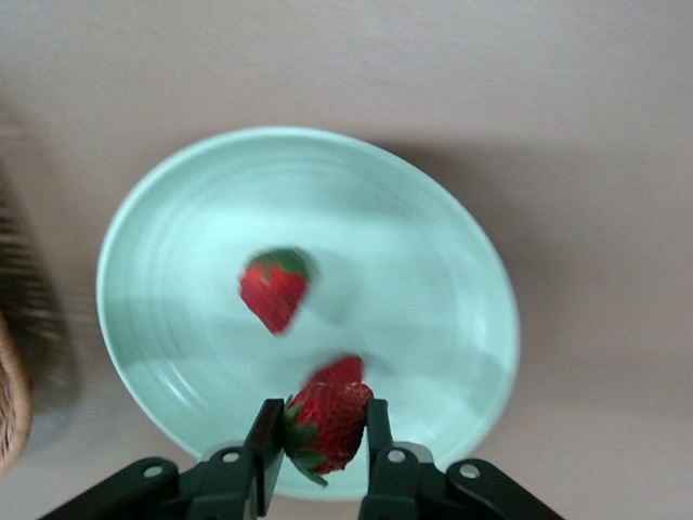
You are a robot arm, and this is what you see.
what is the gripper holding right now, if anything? a red strawberry with green leaves
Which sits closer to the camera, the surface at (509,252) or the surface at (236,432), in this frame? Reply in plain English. In the depth comparison of the surface at (509,252) and the surface at (236,432), the closer one is the surface at (509,252).
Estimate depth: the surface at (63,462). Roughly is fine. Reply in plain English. The surface at (63,462) has a depth from the camera of 0.29 m.
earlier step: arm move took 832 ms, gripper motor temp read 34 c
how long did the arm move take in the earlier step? 832 ms
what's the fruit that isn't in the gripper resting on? a pale mint plate
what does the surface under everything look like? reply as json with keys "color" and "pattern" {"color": "light beige-grey", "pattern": "plain"}
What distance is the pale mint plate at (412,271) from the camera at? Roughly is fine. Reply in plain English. The depth of the pale mint plate at (412,271) is 0.20 m.
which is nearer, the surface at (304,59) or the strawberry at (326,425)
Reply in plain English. The surface at (304,59) and the strawberry at (326,425) differ in depth, and the closer of them is the strawberry at (326,425).
